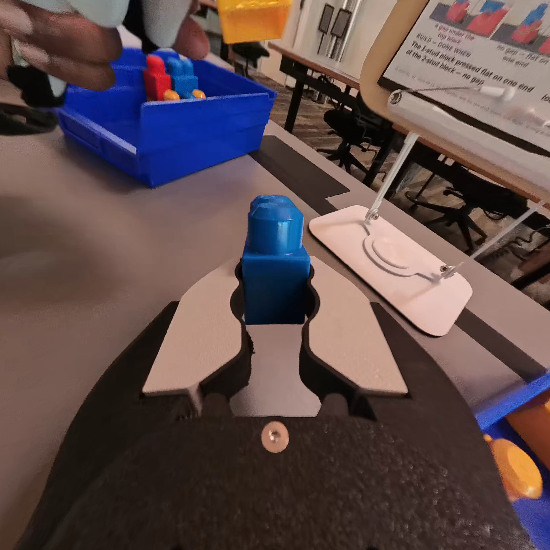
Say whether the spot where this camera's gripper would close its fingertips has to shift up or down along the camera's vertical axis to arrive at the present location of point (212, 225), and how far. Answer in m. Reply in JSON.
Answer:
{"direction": "up", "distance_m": 0.056}

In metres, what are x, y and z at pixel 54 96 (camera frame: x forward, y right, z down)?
(0.150, -0.143, -0.116)

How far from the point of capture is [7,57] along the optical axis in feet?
0.441

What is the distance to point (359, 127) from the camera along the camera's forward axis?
188.3cm

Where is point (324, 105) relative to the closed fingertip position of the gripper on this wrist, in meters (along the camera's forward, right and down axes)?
(4.251, 0.941, -3.213)

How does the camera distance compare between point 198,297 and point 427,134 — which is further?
point 427,134

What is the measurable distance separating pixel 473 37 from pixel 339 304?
30.4 cm

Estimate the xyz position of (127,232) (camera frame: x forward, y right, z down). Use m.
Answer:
(0.255, -0.163, -0.047)

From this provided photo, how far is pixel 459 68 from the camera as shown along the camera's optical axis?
0.723ft

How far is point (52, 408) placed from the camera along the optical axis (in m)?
0.146

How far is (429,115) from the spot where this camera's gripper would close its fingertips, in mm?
223

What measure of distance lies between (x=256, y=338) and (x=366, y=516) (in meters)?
0.176

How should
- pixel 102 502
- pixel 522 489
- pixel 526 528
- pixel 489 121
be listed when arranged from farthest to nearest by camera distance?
pixel 489 121
pixel 526 528
pixel 522 489
pixel 102 502

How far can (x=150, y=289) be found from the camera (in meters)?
0.217

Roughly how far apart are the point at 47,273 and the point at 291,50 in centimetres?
228.7

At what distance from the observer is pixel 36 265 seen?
0.673 ft

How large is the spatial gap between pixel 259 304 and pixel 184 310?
0.039 m

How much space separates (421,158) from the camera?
1380mm

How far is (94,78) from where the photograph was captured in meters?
0.145

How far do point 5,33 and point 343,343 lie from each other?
240 millimetres

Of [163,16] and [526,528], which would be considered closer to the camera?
[163,16]

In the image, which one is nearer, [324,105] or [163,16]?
[163,16]

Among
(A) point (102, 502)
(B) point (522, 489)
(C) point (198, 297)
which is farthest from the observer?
(B) point (522, 489)

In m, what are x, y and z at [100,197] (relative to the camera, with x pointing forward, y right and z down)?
(0.280, -0.211, -0.095)

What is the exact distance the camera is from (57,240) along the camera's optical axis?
22.6 centimetres

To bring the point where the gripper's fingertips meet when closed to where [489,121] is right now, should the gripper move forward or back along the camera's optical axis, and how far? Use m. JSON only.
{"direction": "forward", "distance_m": 0.067}

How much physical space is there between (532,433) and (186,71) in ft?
2.214
